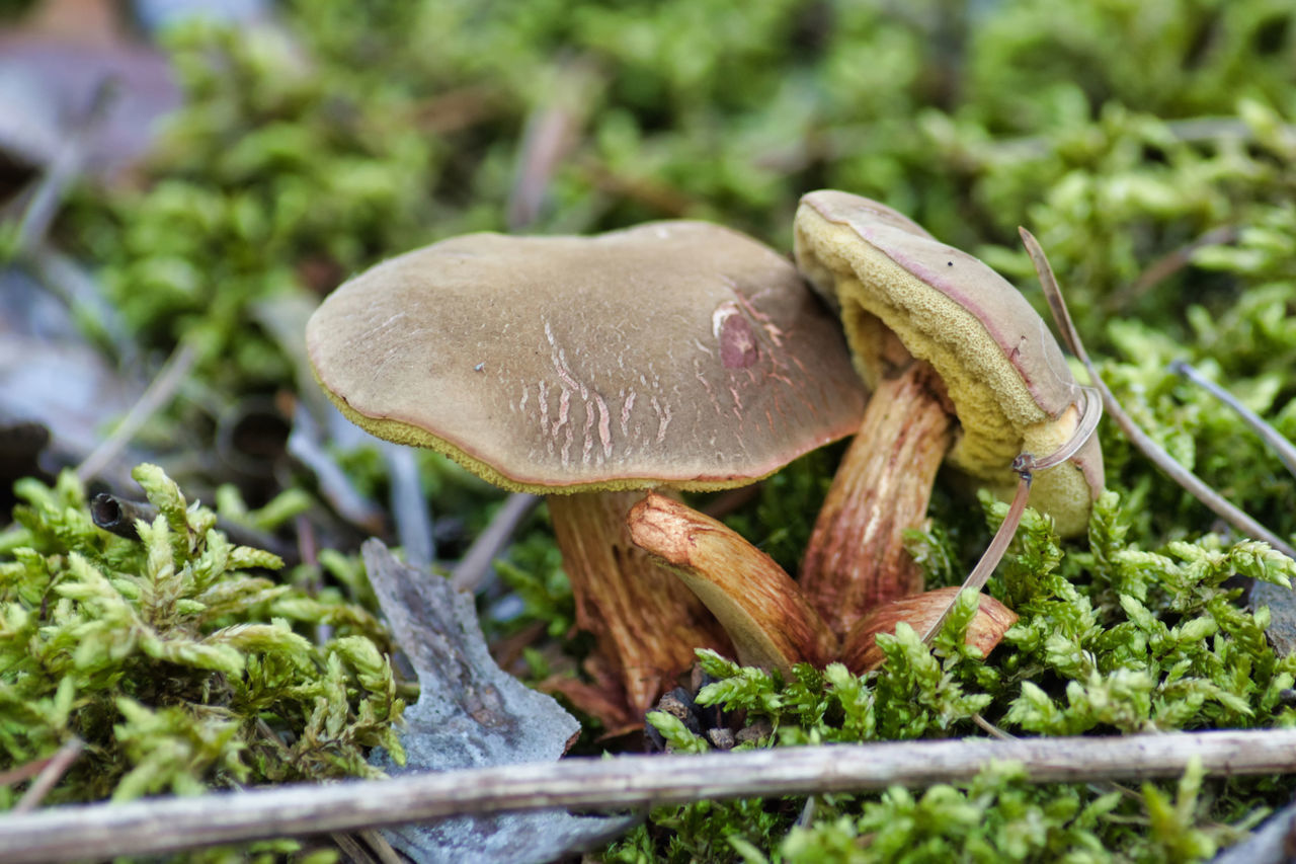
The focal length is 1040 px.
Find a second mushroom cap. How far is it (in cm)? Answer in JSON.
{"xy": [954, 342], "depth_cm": 9.6}
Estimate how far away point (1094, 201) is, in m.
0.147
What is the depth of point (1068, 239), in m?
0.147
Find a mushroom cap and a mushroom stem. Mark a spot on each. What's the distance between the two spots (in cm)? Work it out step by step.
Mushroom cap: at (590, 359), depth: about 9.6 cm
Mushroom stem: at (879, 499), depth: about 10.8 cm
Difference in the image plane: about 3.3 cm
Depth difference = 10.8 - 9.6 = 1.2 cm
Straight-line distance = sqrt(difference in the image plane^2 + depth difference^2) = sqrt(3.3^2 + 1.2^2) = 3.5 cm
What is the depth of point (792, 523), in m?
0.122
